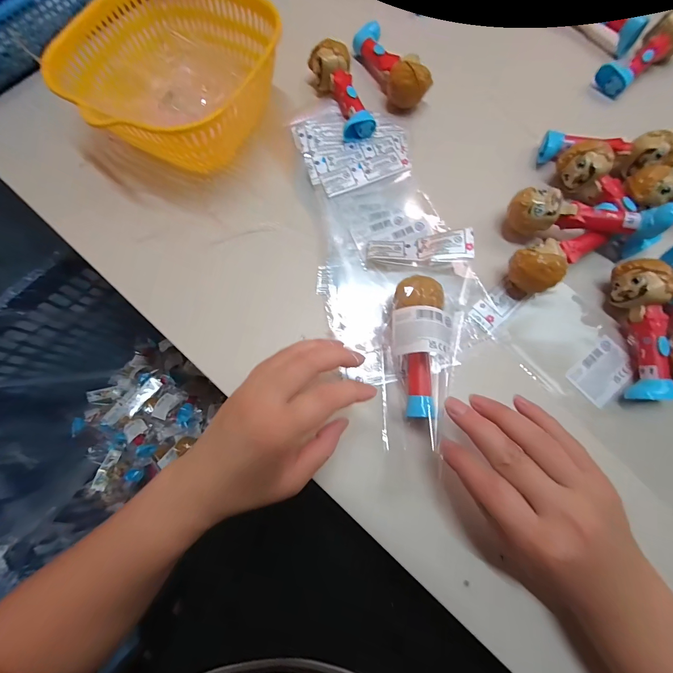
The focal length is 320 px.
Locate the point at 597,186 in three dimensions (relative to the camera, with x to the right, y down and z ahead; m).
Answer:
(0.259, -0.149, 0.317)

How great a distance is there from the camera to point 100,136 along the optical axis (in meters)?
0.37

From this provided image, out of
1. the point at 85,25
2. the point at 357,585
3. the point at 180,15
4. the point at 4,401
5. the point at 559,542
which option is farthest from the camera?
the point at 4,401

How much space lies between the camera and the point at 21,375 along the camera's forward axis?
0.83 m

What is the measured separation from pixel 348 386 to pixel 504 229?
9.75 inches

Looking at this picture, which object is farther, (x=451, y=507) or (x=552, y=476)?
(x=451, y=507)

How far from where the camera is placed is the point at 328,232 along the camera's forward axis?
1.078ft

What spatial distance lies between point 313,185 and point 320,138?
63 millimetres

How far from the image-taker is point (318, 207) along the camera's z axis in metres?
0.34

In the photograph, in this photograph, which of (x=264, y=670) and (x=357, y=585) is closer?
(x=264, y=670)

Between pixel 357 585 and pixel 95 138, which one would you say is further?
pixel 357 585

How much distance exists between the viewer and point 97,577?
0.23 m

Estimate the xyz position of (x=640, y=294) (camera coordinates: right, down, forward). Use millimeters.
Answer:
(260, -36, 273)

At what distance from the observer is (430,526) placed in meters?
0.26

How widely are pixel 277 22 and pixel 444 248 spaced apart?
27.3 cm

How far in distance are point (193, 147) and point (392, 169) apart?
201 millimetres

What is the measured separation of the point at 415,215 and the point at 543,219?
11.7 centimetres

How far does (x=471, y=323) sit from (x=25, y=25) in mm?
615

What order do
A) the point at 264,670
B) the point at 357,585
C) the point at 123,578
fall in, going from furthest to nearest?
the point at 357,585, the point at 264,670, the point at 123,578

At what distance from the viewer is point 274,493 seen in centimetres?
20.9

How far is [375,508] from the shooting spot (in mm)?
262

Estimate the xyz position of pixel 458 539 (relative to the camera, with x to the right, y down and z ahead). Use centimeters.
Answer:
(9.6, 16.1, 25.3)

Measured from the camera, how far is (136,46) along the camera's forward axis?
0.36 m
